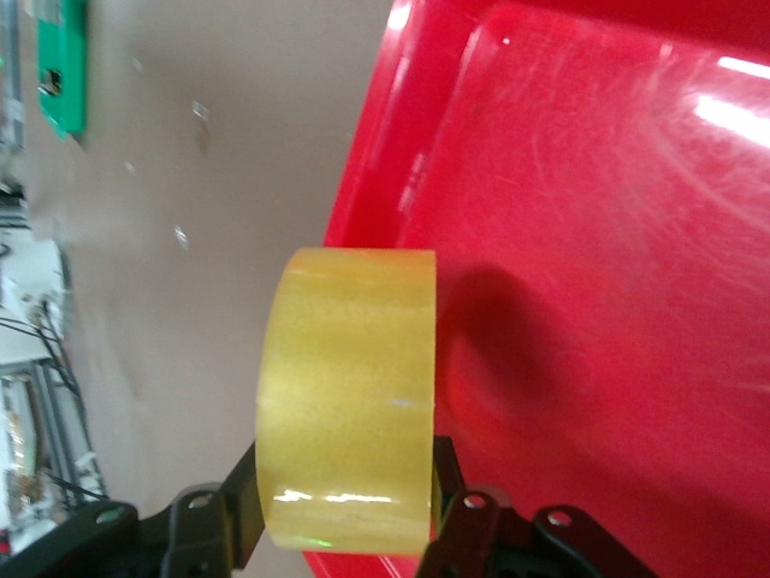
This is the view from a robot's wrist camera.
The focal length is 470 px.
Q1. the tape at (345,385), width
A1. It's about 47 mm across.

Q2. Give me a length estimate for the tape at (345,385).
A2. 93 mm.

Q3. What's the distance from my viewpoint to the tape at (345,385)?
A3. The tape at (345,385) sits about 123 mm away.

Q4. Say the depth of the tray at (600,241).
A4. Around 165 mm.

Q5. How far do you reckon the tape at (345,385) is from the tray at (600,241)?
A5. Estimated: 105 mm.

